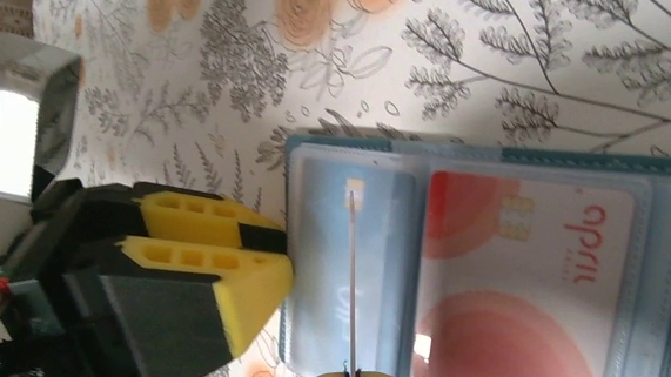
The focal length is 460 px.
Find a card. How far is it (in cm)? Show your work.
Location: (524, 256)
Edge pixels: (417, 310), (609, 344)
Size in the image = sqrt((609 - 417)^2 + (344 - 310)^2) = 195 px
Physical size ≈ 5.6 cm
Distance from the camera = focal length * physical size / size in the image = 460 * 5.6 / 195 = 13.2 cm
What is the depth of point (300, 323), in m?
0.189
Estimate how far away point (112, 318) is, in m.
0.153
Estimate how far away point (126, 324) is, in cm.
15.0
